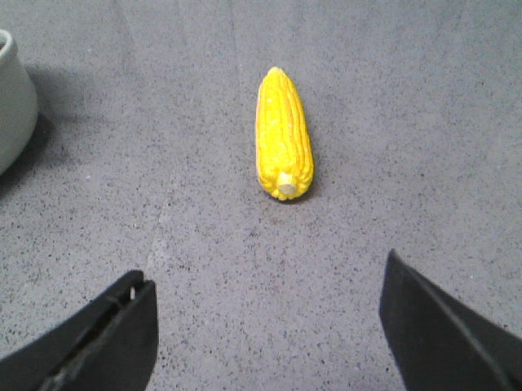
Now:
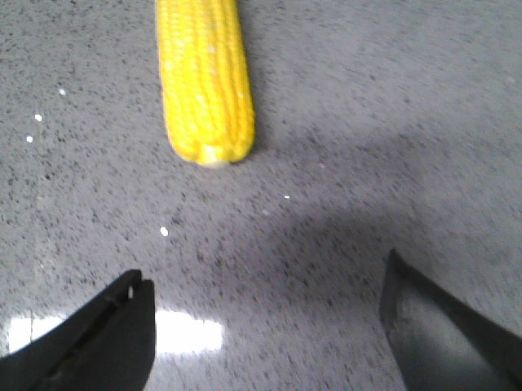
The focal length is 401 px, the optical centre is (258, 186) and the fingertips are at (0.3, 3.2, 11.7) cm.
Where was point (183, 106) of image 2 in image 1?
[270, 149]
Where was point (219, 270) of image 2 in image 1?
[283, 267]
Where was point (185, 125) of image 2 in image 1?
[270, 159]
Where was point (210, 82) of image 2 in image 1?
[288, 138]
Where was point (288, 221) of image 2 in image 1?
[336, 239]
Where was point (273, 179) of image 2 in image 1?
[325, 213]
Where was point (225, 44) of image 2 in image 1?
[298, 124]
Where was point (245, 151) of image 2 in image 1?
[307, 185]
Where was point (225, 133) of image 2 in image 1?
[296, 163]
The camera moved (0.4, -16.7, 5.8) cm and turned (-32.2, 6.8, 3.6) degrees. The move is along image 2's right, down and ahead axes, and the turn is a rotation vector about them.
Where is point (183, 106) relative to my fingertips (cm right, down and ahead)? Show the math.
Match in image 1: (270, 149)
Lens distortion: small
With the camera's turn undone = (270, 149) rotated by (32.2, -6.8, -3.6) degrees = (206, -122)
Disparity in y = -122 − 106 = -228 px
Pixels from centre = -122 − 186 = -308 px
Depth = (focal length × move down − pixels from centre × move ahead) ÷ disparity = (401 × (-16.7) − (-308) × 5.8) ÷ (-228) = (-6696.7 − (-1786.4)) ÷ (-228) = -4910.3 ÷ (-228) = 21.5 cm
Right of the camera = (x − centre x) × depth ÷ focal length = (183 − 258) × 21.5 ÷ 401 = -4.0 cm
Down from the camera = (y − centre y) × depth ÷ focal length = (106 − 186) × 21.5 ÷ 401 = -4.3 cm
Offset = (right, down, depth) − fingertips = (-4.0, -4.3, 21.5) − (0.3, 3.2, 11.7) = (-4.3, -7.5, 9.8) cm
Between the fingers? no
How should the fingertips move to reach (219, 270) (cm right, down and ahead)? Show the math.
Match in image 1: (283, 267)
Lens distortion: small
With the camera's turn undone = (283, 267) rotated by (32.2, -6.8, -3.6) degrees = (232, 33)
Disparity in y = 33 − 270 = -237 px
Pixels from centre = 33 − 186 = -153 px
Depth = (focal length × move down − pixels from centre × move ahead) ÷ disparity = (401 × (-16.7) − (-153) × 5.8) ÷ (-237) = (-6696.7 − (-887.4)) ÷ (-237) = -5809.3 ÷ (-237) = 24.5 cm
Right of the camera = (x − centre x) × depth ÷ focal length = (219 − 258) × 24.5 ÷ 401 = -2.4 cm
Down from the camera = (y − centre y) × depth ÷ focal length = (270 − 186) × 24.5 ÷ 401 = 5.1 cm
Offset = (right, down, depth) − fingertips = (-2.4, 5.1, 24.5) − (0.3, 3.2, 11.7) = (-2.7, 1.9, 12.8) cm
Between the fingers? no
